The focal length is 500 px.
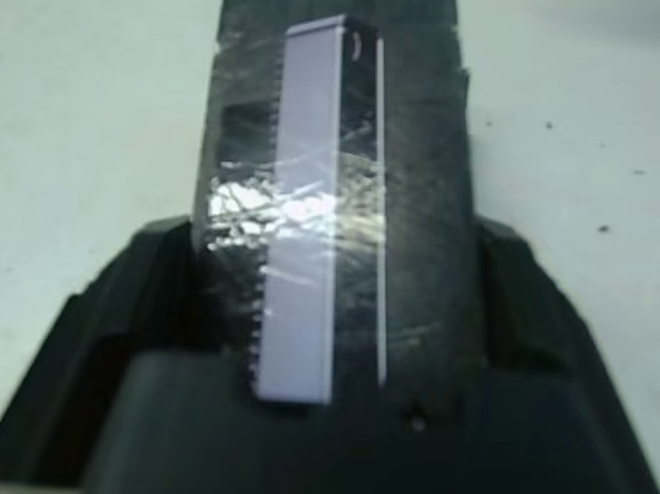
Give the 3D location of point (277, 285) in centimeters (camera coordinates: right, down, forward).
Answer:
(-1.0, 0.7, 9.1)

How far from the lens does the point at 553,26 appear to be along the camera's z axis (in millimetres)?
201

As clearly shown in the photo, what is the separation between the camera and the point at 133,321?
0.075 metres

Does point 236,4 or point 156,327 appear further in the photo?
point 236,4

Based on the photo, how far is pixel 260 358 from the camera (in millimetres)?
85

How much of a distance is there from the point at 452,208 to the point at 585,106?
0.368 feet

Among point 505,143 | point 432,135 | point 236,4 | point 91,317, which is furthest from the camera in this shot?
point 505,143

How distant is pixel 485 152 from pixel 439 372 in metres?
0.099

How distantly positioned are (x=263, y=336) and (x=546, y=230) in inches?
3.77

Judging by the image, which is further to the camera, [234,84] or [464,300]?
[234,84]

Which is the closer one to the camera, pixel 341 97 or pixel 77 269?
pixel 341 97

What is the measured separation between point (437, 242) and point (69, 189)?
10.7 centimetres

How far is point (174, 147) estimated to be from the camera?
0.154m

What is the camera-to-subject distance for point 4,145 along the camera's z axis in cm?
15.0

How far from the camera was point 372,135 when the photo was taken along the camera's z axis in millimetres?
103

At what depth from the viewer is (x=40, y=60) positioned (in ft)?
0.565

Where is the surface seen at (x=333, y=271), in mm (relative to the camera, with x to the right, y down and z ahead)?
(1, 5, 91)

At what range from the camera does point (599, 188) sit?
155 mm

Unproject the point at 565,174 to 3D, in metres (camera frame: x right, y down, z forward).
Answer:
(0.073, -0.022, 0.157)

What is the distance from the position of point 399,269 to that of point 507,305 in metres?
0.019

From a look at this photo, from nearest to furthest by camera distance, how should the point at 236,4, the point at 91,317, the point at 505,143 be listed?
the point at 91,317 → the point at 236,4 → the point at 505,143

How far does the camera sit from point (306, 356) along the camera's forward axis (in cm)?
8.4
